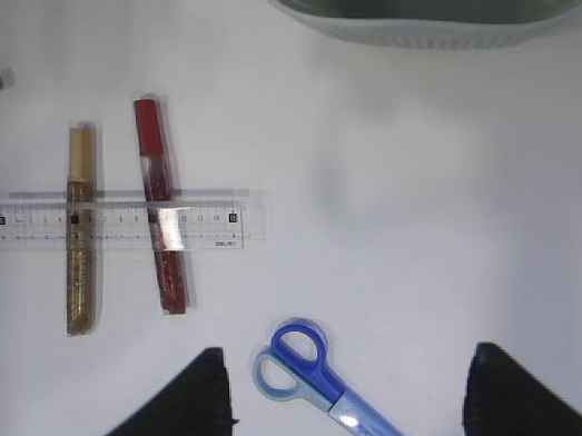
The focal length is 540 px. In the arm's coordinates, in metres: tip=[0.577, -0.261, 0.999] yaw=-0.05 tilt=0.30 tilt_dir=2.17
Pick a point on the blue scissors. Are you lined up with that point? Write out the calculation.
Blue scissors: pixel (318, 384)
Going straight down, the gripper lands at: (402, 225)
Offset right in the image ≈ -0.048 m
Offset up in the image ≈ -0.098 m
Image right, in the arm's axes = (cos(yaw), sin(yaw)) = (cos(-0.05), sin(-0.05)) = (0.999, -0.050)
Image up, in the arm's axes = (-sin(yaw), cos(yaw)) = (0.050, 0.999)
Move = offset right × image right + offset up × image up = -0.048 × (0.999, -0.050) + (-0.098) × (0.050, 0.999) = (-0.053, -0.096) m
Target = tip + move = (0.577, -0.261) + (-0.053, -0.096) = (0.524, -0.357) m
Length of the move = √((-0.053)² + (-0.096)²) = 0.110 m
Lined up (within 0.02 m)? 0.110 ≥ 0.02, so no
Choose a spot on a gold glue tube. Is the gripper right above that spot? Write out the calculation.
Gold glue tube: pixel (81, 177)
Going straight down, the gripper lands at: (402, 225)
Offset right in the image ≈ -0.196 m
Offset up in the image ≈ 0.026 m
Image right, in the arm's axes = (cos(yaw), sin(yaw)) = (cos(-0.05), sin(-0.05)) = (0.999, -0.050)
Image up, in the arm's axes = (-sin(yaw), cos(yaw)) = (0.050, 0.999)
Move = offset right × image right + offset up × image up = -0.196 × (0.999, -0.050) + 0.026 × (0.050, 0.999) = (-0.195, 0.036) m
Target = tip + move = (0.577, -0.261) + (-0.195, 0.036) = (0.382, -0.225) m
Length of the move = √((-0.195)² + 0.036²) = 0.198 m
Lined up (within 0.02 m)? 0.198 ≥ 0.02, so no
